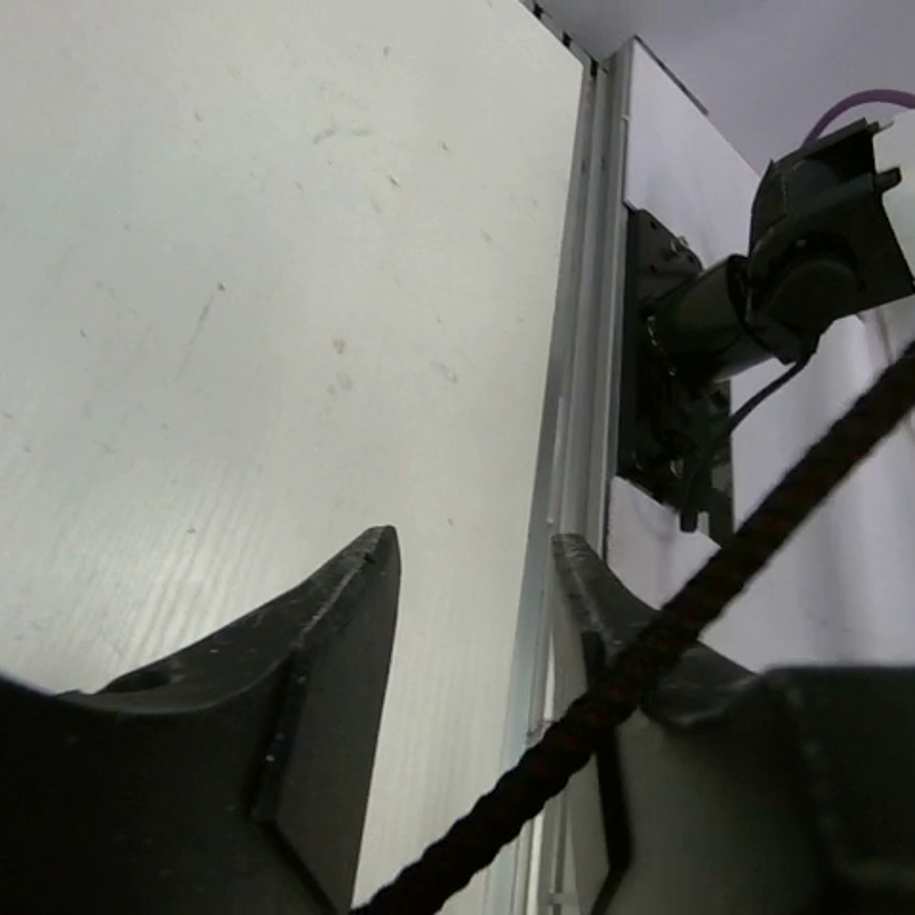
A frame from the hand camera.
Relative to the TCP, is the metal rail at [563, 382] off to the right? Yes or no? Yes
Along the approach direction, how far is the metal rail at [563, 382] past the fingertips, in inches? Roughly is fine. Looking down the gripper's axis, the fingertips are behind the metal rail at [563, 382] by 8 inches.
